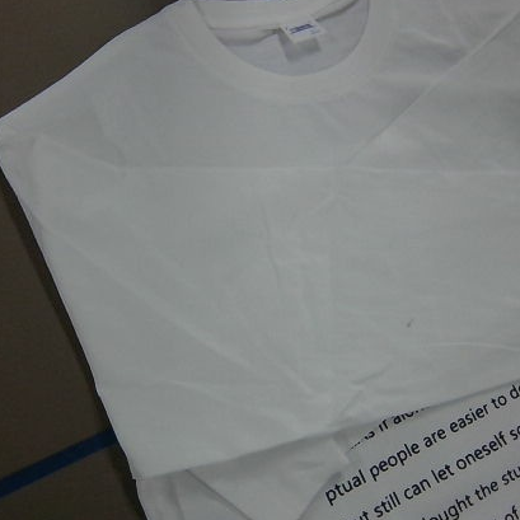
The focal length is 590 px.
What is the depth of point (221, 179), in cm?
38.8
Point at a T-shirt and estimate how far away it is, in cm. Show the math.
Pixel: (359, 223)
Opposite edges: (244, 1), (444, 400)
Apparent size = sqrt((444 - 244)^2 + (400 - 1)^2) = 446 px
Actual size: about 30.3 cm
Depth = focal length * actual size / apparent size = 590 * 30.3 / 446 = 40.1 cm
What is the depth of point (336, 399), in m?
0.354
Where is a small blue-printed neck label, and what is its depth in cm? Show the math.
Pixel: (300, 32)
Opposite edges: (285, 34), (321, 26)
Apparent size = sqrt((321 - 285)^2 + (34 - 26)^2) = 37 px
Actual size: about 2.7 cm
Depth = focal length * actual size / apparent size = 590 * 2.7 / 37 = 43.1 cm
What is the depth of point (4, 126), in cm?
37.3
